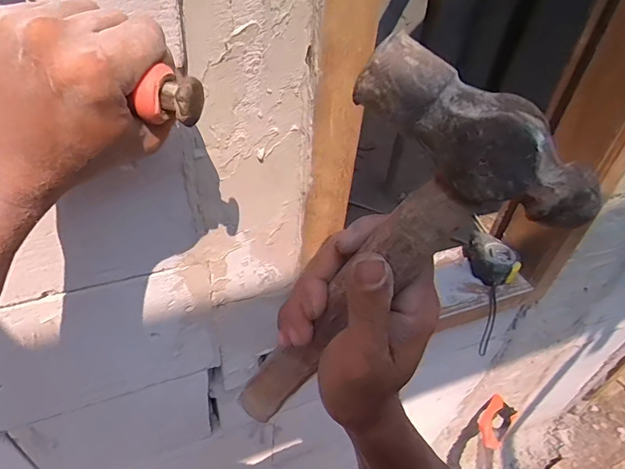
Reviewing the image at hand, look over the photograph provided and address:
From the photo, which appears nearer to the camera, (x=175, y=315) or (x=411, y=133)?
(x=411, y=133)

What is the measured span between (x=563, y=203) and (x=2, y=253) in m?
0.269

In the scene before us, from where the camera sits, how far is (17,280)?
1.244 feet

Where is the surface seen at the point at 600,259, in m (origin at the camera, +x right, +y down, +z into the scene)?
(0.497, 0.043, 0.764)

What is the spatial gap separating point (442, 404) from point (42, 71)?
1.061m

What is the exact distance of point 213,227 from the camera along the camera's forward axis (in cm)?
42.1

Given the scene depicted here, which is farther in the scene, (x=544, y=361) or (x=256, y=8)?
(x=544, y=361)

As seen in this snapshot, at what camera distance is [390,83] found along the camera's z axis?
172 millimetres

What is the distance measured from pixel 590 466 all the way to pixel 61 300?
164.7 cm

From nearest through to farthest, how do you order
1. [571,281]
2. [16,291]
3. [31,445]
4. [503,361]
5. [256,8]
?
[256,8] → [16,291] → [31,445] → [571,281] → [503,361]

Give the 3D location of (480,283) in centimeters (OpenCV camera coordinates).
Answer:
(27.6, 8.1, 72.4)

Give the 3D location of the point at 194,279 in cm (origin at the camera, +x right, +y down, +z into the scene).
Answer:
(-12.2, 4.6, 45.4)

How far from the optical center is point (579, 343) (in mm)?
1085

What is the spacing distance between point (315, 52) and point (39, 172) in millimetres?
209

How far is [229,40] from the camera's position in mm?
317

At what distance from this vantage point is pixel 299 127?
1.257ft

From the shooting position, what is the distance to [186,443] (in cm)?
71.7

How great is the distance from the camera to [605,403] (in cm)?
154.9

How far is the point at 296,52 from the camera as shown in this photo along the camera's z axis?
342mm

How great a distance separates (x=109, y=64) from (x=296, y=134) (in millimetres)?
200

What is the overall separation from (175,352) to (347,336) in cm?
36.7

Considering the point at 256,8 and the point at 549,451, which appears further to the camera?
the point at 549,451

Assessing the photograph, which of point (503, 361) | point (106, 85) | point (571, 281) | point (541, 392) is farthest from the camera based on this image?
point (541, 392)
